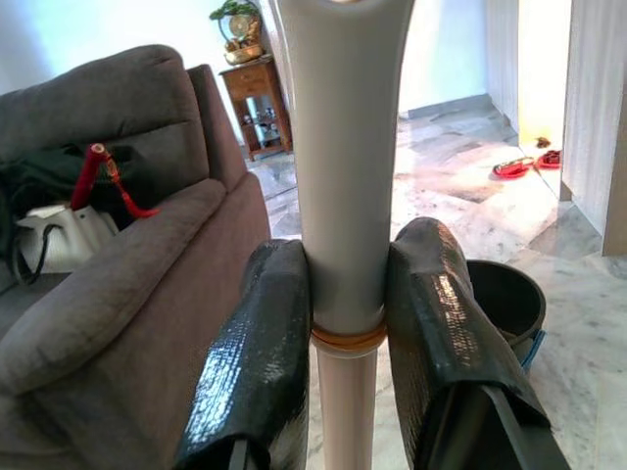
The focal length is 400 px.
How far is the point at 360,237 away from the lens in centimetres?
8.4

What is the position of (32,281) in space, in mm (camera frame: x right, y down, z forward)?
(-754, 129, 1051)

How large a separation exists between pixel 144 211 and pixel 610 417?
1.16 metres

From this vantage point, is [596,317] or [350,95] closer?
[350,95]

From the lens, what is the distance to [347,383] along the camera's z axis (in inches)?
4.42

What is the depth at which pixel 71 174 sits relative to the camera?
101.8 centimetres

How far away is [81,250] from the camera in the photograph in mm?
1046

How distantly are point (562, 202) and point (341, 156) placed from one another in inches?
69.91

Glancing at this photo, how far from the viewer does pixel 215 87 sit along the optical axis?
1.22 m

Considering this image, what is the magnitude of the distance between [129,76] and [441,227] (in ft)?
3.67

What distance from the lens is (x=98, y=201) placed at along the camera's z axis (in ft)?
3.41

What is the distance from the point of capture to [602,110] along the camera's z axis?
112.9cm

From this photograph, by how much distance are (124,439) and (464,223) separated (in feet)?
4.43

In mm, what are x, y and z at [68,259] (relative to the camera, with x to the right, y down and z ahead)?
(-662, 72, 1053)

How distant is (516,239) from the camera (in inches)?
56.32

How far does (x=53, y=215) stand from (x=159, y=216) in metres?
0.28

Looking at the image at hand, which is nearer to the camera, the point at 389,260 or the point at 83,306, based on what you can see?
the point at 389,260

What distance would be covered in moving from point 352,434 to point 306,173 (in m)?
0.09

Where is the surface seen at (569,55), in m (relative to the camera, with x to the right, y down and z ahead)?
(0.851, -0.599, 1.333)

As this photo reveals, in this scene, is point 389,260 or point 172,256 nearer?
point 389,260

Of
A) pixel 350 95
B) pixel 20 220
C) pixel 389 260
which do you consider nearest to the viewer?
pixel 350 95

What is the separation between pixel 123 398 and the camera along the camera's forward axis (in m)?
0.85

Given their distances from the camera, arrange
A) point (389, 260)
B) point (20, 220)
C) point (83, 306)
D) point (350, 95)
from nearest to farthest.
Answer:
point (350, 95) < point (389, 260) < point (83, 306) < point (20, 220)
